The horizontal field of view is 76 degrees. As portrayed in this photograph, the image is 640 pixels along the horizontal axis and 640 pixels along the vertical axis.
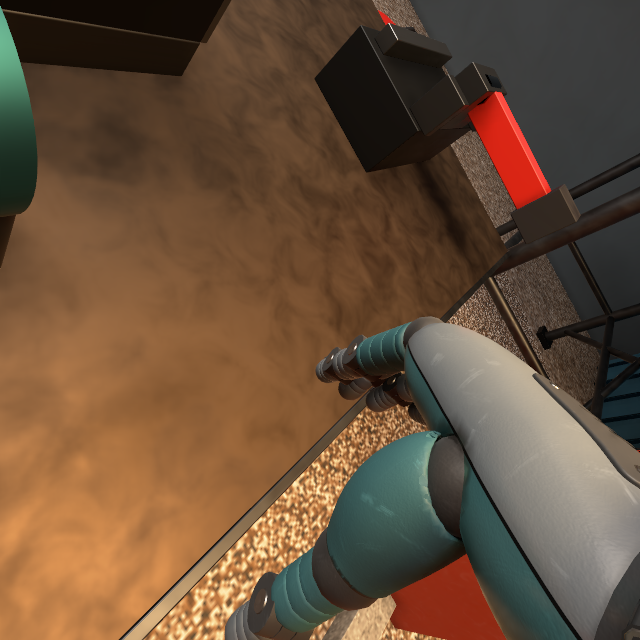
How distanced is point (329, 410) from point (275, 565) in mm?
515

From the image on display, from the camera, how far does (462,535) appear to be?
3.28 inches

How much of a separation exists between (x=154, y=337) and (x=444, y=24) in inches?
125.74

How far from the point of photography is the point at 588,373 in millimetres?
2549

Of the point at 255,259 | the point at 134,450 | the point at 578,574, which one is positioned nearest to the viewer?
the point at 578,574

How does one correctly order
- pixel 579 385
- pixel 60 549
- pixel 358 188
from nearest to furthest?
pixel 60 549 < pixel 358 188 < pixel 579 385

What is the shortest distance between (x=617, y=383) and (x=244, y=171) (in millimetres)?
1522

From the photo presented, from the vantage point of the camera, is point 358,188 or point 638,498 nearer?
point 638,498

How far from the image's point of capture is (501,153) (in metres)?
0.671

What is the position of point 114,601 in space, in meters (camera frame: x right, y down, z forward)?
(-0.137, 0.187, 0.272)

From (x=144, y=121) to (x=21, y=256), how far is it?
202 millimetres

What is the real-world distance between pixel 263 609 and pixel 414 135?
2.123 ft

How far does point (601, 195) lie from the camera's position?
8.319 ft

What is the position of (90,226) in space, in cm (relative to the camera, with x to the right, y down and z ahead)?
(-19.5, -8.0, 34.8)

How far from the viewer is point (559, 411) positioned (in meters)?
0.089

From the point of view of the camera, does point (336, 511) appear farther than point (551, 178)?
No

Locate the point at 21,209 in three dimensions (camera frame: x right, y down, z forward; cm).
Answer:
(-15.2, -5.6, 20.8)

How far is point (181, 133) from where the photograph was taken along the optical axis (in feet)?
1.481

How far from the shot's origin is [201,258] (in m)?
0.412

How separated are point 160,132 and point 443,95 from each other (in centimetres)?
40.1

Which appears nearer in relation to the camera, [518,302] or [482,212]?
[482,212]

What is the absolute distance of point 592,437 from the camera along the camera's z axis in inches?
3.23

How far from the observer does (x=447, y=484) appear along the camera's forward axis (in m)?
0.088
